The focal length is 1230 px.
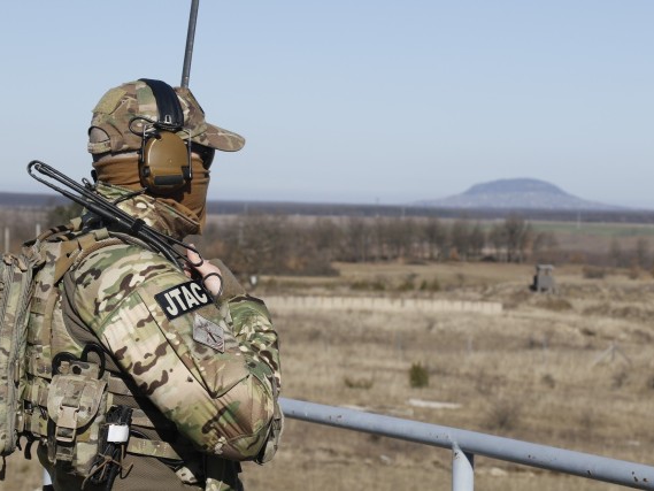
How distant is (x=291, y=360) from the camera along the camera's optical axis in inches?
1352

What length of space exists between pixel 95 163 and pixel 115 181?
81mm

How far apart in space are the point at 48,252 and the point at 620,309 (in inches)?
2333

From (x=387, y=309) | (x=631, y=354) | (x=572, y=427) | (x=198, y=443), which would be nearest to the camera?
(x=198, y=443)

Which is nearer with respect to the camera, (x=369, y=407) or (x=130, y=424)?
(x=130, y=424)

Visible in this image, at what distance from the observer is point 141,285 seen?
2.63 m

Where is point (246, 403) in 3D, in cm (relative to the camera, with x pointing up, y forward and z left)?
(-34, 264, 17)

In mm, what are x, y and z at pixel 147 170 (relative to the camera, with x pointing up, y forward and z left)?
(178, 2909, 426)

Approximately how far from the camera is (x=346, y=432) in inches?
799

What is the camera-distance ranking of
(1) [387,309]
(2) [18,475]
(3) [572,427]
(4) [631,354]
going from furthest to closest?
(1) [387,309]
(4) [631,354]
(3) [572,427]
(2) [18,475]

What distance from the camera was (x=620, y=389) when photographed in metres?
31.4

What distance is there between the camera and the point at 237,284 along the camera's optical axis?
3.02 m

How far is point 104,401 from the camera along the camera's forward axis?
8.84 feet

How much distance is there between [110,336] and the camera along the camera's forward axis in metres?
2.62

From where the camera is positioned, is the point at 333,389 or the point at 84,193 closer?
the point at 84,193

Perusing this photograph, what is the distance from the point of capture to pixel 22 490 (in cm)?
874

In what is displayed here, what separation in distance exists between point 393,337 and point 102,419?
43.8 meters

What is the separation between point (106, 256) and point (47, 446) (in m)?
0.46

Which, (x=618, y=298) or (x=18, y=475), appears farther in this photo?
(x=618, y=298)

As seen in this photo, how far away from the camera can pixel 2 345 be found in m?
2.79

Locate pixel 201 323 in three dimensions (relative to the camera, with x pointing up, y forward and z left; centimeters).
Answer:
(-17, 264, 27)

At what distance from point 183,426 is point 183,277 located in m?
0.32

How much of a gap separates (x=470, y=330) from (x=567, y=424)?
23.9 m
